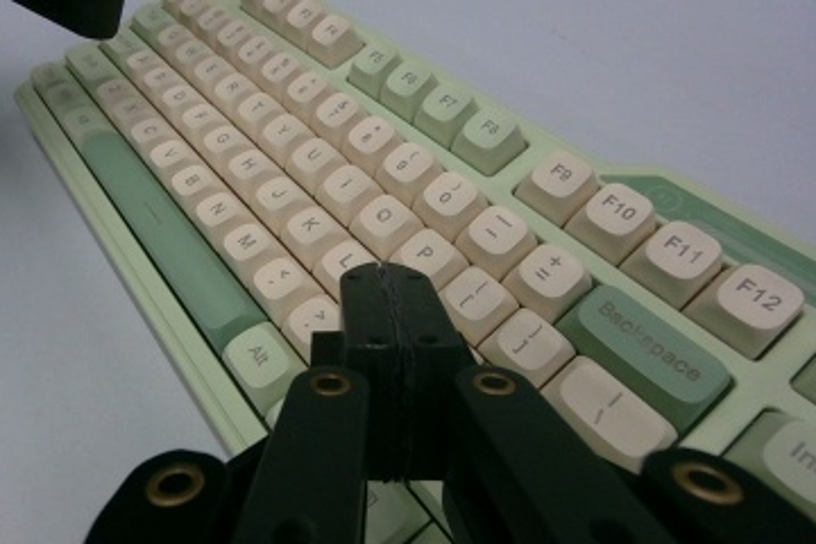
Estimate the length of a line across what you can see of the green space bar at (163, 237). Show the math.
Real size ≈ 1.7 cm
Edge pixels: (146, 251), (188, 220)
Size in pixels = √((188 − 146)² + (251 − 220)²) = 52 px
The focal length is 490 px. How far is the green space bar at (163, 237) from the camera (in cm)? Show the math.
Depth = focal length × real size / size in pixels = 490 × 1.7 / 52 = 16.0 cm
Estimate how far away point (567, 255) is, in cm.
13.3
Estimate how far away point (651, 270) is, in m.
0.128
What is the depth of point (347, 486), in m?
0.051
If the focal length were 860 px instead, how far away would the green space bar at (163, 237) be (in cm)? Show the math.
Depth = focal length × real size / size in pixels = 860 × 1.7 / 52 = 28.1 cm
